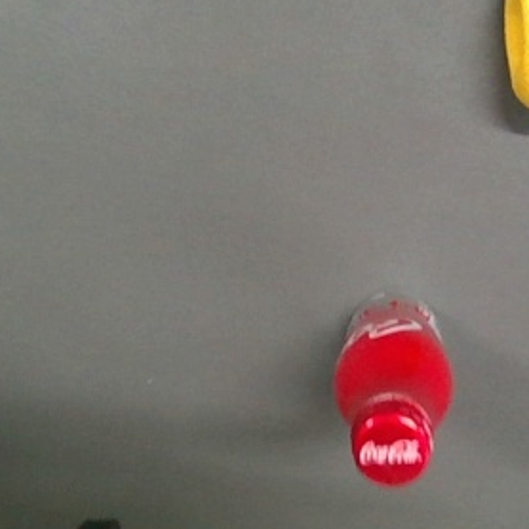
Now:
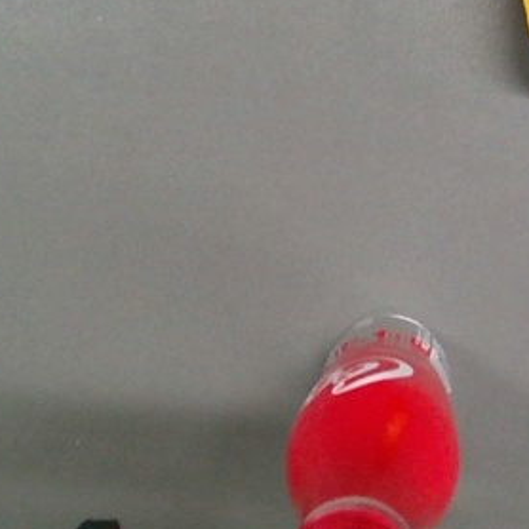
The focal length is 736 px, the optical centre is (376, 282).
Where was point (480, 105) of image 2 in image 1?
[472, 136]
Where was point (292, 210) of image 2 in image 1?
[326, 209]
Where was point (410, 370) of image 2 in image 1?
[419, 326]
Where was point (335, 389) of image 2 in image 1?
[371, 334]
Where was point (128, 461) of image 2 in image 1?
[187, 398]
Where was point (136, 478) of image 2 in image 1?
[192, 412]
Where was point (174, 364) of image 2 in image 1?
[228, 323]
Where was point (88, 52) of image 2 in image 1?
[175, 80]
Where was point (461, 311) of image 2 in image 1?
[451, 291]
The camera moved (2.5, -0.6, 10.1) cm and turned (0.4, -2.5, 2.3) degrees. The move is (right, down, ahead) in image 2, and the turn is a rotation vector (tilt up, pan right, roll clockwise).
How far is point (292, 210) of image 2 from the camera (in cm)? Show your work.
In image 1: (326, 209)
Lens distortion: small
With the camera's turn undone = (326, 209) rotated by (-0.4, 2.5, -2.3) degrees = (355, 216)
Disparity in x = 355 − 292 = 63 px
Pixels from centre = 355 − 376 = -21 px
Depth = (focal length × move right − pixels from centre × move ahead) ÷ disparity = (736 × 2.5 − (-21) × 10.1) ÷ 63 = (1840 − (-212.1)) ÷ 63 = 2052.1 ÷ 63 = 32.6 cm
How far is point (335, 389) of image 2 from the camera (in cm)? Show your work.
In image 1: (371, 334)
Lens distortion: small
With the camera's turn undone = (371, 334) rotated by (-0.4, 2.5, -2.3) degrees = (405, 339)
Disparity in x = 405 − 335 = 70 px
Pixels from centre = 405 − 376 = 29 px
Depth = (focal length × move right − pixels from centre × move ahead) ÷ disparity = (736 × 2.5 − 29 × 10.1) ÷ 70 = (1840 − 292.9) ÷ 70 = 1547.1 ÷ 70 = 22.1 cm
